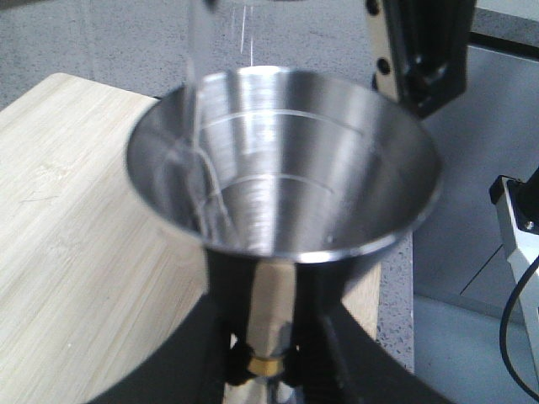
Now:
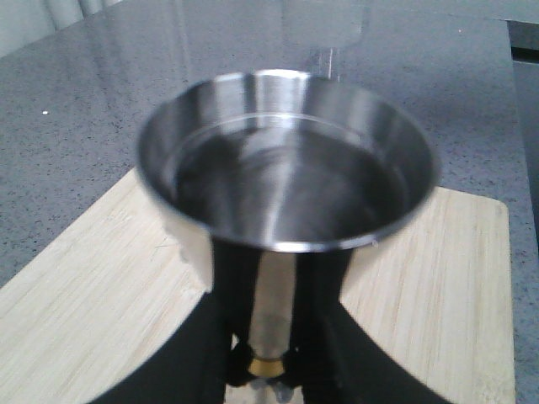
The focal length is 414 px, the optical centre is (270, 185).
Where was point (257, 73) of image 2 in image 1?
moved
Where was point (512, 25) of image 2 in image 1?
out of view
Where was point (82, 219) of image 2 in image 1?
out of view
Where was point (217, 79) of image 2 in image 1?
moved
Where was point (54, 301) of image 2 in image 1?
out of view
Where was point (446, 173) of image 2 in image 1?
hidden
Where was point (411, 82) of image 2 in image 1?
[315, 44]
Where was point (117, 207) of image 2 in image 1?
out of view
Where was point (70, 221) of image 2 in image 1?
out of view
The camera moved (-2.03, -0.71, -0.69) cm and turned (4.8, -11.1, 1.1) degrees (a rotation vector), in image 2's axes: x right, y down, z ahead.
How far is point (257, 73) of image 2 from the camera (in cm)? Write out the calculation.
Same point in image 1: it moved, so can't triangulate
Depth by eye ~ 11.0 cm
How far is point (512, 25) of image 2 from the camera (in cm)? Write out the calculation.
Same point in image 1: out of view, so can't triangulate
Depth by eye ~ 67.8 cm
